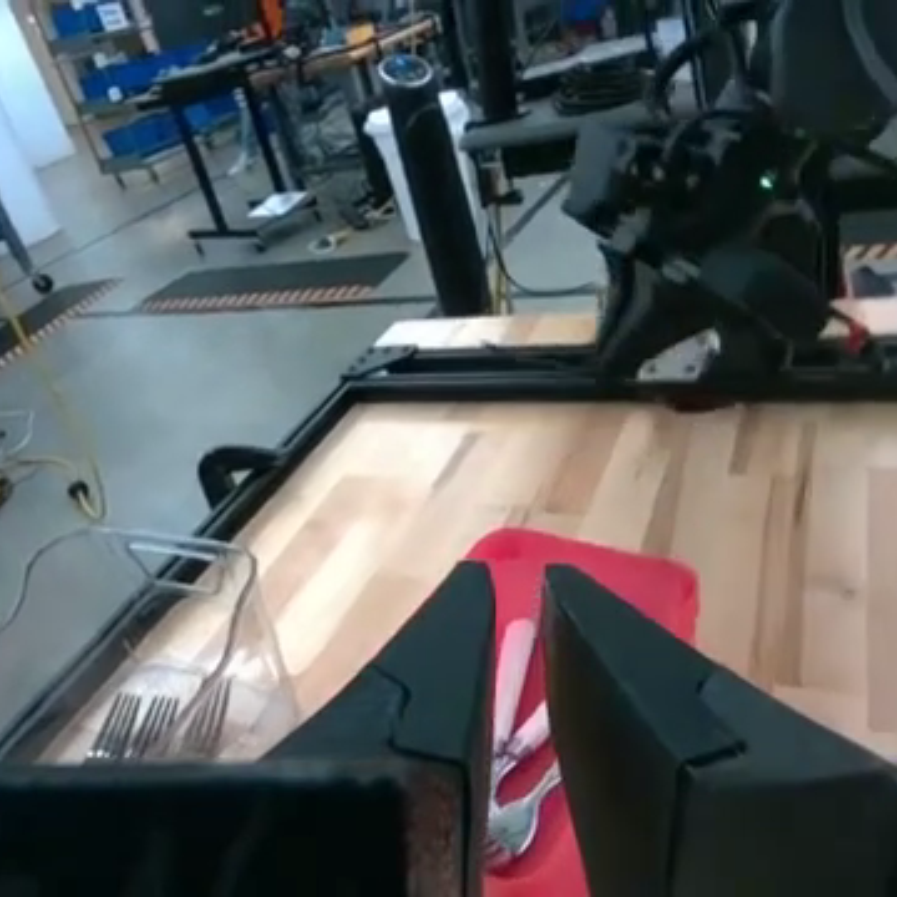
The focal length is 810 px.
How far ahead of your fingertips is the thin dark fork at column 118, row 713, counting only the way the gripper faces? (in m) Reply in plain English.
The gripper's remaining advance to be level with the thin dark fork at column 118, row 713 is 0.303 metres.

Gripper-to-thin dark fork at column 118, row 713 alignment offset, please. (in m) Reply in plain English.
Aligning the claw with the thin dark fork at column 118, row 713 in the gripper's frame takes 0.206 metres left and 0.255 metres down.

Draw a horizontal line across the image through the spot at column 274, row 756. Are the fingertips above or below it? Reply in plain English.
In the image, the fingertips are above the spot at column 274, row 756.

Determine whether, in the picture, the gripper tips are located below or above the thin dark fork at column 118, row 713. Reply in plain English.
The gripper tips appear above the thin dark fork at column 118, row 713 in the picture.

